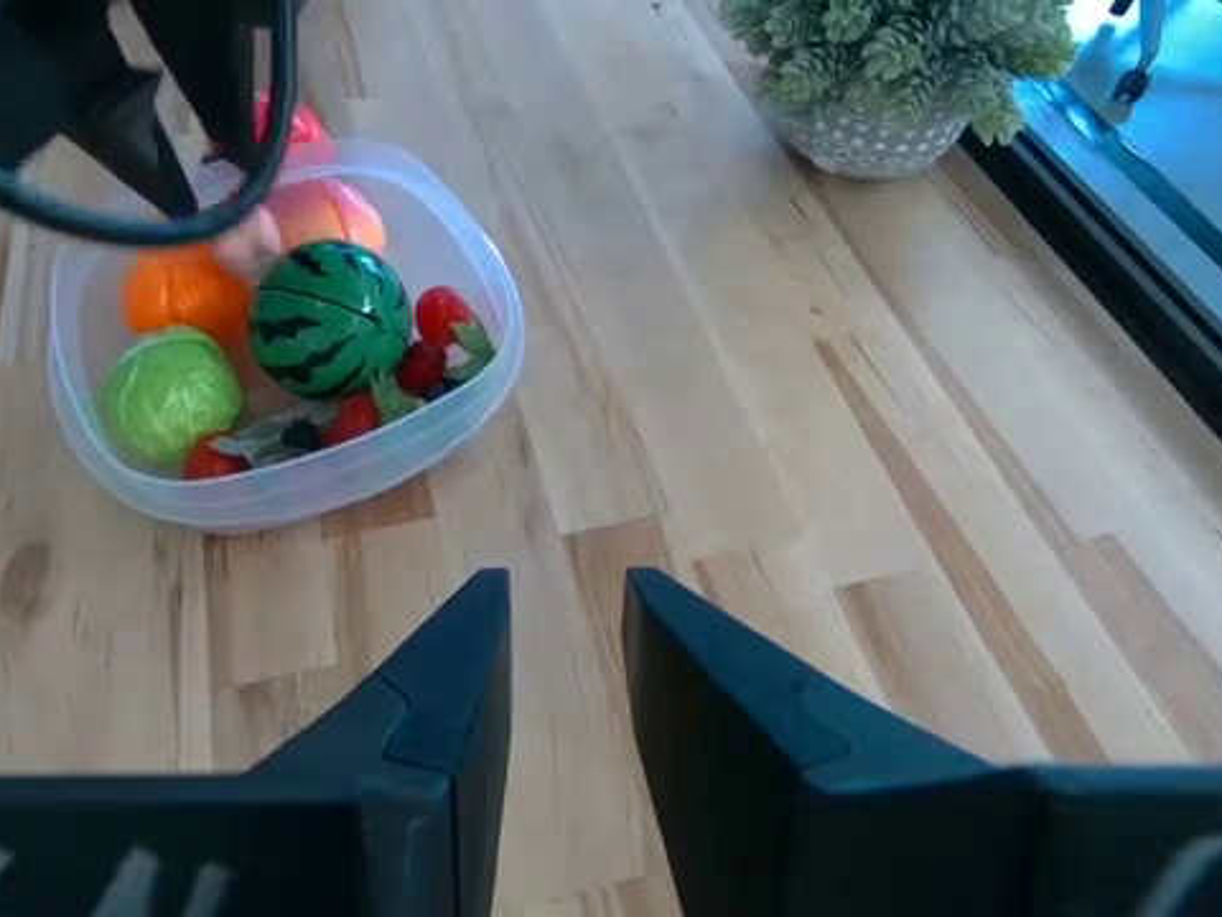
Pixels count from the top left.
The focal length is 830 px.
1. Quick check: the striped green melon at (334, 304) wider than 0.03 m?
Yes
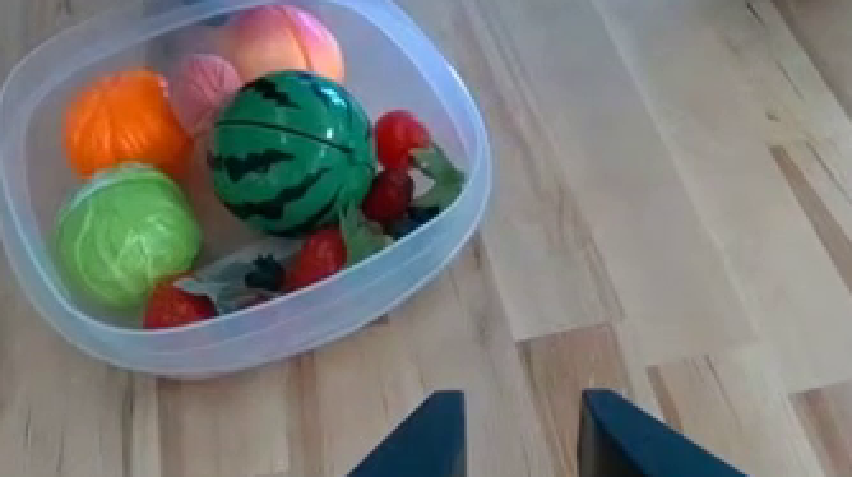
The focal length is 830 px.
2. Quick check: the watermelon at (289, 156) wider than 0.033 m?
Yes
